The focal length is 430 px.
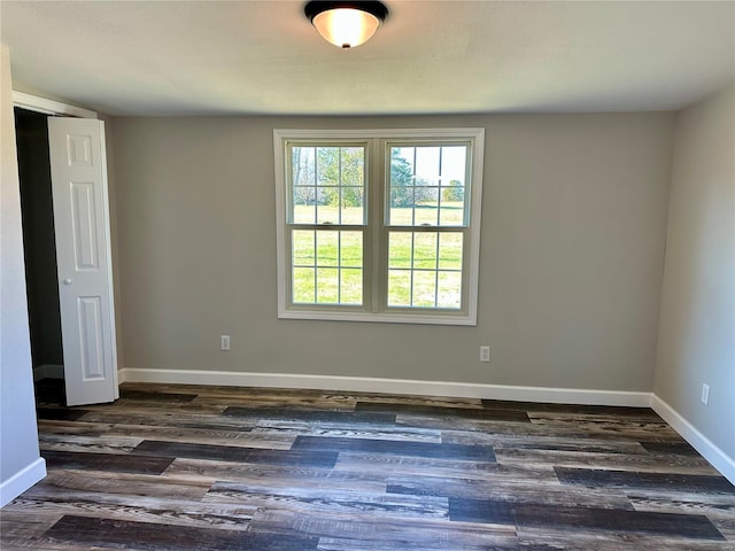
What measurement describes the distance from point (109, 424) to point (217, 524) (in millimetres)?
1478

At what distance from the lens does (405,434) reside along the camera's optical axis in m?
2.91

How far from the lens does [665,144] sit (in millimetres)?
3107

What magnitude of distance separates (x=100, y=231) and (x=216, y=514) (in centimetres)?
220

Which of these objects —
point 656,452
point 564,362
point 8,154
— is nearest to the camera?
point 8,154

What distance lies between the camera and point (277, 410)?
327cm

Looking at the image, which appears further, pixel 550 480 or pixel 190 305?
pixel 190 305

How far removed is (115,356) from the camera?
3.36 metres

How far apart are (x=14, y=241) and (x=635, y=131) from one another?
3.94 meters

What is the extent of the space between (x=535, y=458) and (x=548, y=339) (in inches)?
42.3

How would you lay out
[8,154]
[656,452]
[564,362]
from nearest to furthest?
[8,154]
[656,452]
[564,362]

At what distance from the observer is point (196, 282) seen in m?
3.65

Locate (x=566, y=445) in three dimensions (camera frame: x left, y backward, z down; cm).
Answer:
(-129, -278, 110)

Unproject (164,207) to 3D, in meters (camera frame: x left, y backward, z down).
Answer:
(1.69, -3.58, -0.57)

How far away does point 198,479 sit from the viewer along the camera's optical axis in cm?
239

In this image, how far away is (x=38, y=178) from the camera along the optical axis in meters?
3.63

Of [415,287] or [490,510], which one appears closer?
[490,510]

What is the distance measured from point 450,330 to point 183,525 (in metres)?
2.27

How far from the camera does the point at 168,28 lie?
5.95 feet

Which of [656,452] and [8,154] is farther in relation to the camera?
[656,452]

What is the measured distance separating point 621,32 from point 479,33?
0.59 metres

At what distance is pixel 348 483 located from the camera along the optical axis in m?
2.35

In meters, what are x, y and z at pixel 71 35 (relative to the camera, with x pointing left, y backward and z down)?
(1.31, -1.91, -1.07)
